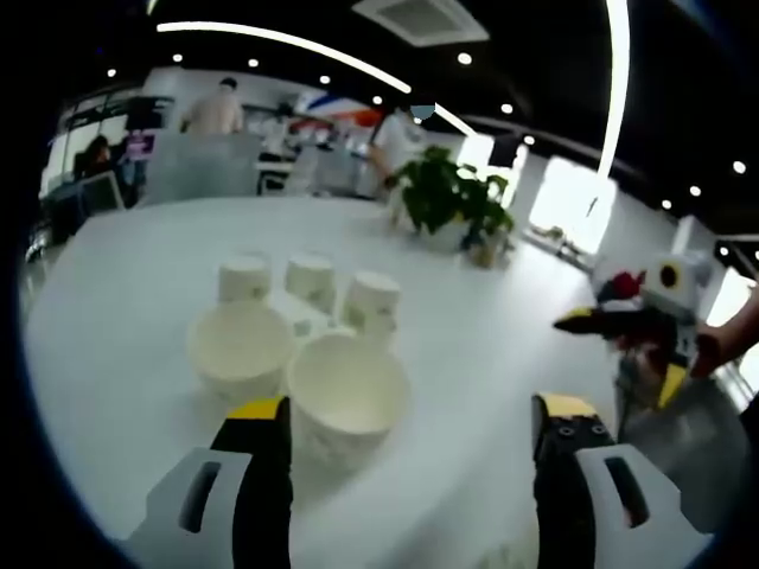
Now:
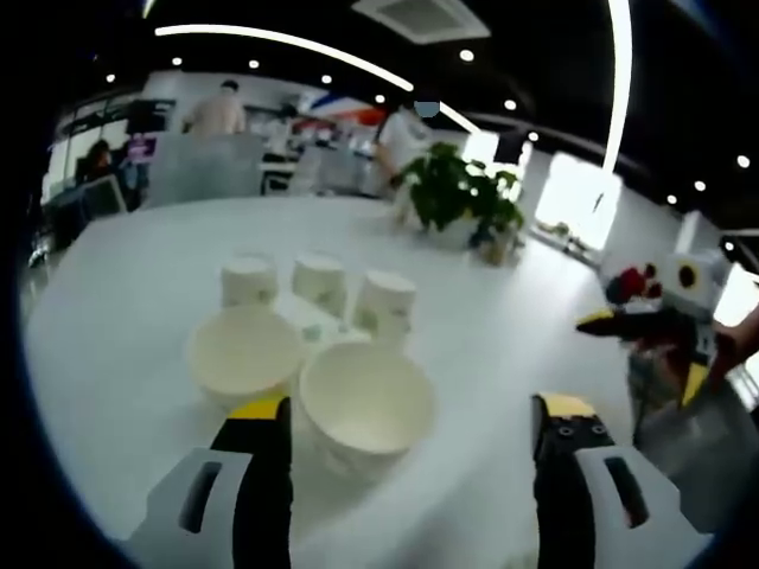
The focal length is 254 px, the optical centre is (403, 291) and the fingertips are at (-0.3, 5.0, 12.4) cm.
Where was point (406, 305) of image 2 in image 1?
[390, 304]
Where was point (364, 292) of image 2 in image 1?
[352, 290]
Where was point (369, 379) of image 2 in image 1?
[351, 370]
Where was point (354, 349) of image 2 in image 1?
[338, 341]
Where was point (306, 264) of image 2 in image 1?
[299, 264]
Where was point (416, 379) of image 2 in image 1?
[396, 371]
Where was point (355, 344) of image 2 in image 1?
[340, 337]
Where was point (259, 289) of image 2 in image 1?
[253, 287]
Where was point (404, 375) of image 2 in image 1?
[382, 366]
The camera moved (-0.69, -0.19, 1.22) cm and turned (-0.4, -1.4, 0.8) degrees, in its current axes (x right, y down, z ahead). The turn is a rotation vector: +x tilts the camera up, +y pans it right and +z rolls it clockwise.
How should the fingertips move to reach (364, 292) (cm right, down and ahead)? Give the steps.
Same point in image 1: (352, 290)
Lens distortion: small
Corrected for the turn = (352, 290) rotated by (0.4, 1.4, -0.8) degrees = (358, 289)
Disparity in x = 358 − 364 = -6 px, too small to triangulate
Depth by eye ≈ 23.3 cm
Right of the camera = (x − centre x) × depth / focal length = (364 − 403) × 23.3 / 254 = -3.6 cm
Down from the camera = (y − centre y) × depth / focal length = (292 − 291) × 23.3 / 254 = 0.1 cm
From the fingertips = (right, down, depth) − fingertips = (-3.6, 0.1, 23.3) − (-0.3, 5.0, 12.4) = (-3.3, -4.9, 10.9) cm
Is that point where the fingertips would close? no
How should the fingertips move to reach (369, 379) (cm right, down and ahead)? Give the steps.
Same point in image 1: (351, 370)
Lens distortion: small
Corrected for the turn = (351, 370) rotated by (0.4, 1.4, -0.8) degrees = (359, 368)
Disparity in y = 368 − 379 = -11 px
Pixels from centre = 368 − 291 = 77 px
Depth = (focal length × move down − pixels from centre × move ahead) / disparity = (254 × (-0.19) − 77 × 1.22) / (-11) = (-48.26 − 93.94) / (-11) = -142.2 / (-11) = 12.9 cm
Right of the camera ≈ -1.8 cm
Down from the camera ≈ 4.7 cm
From the fingertips = (right, down, depth) − fingertips = (-1.8, 4.7, 12.9) − (-0.3, 5.0, 12.4) = (-1.5, -0.3, 0.5) cm
Is that point where the fingertips would close? yes
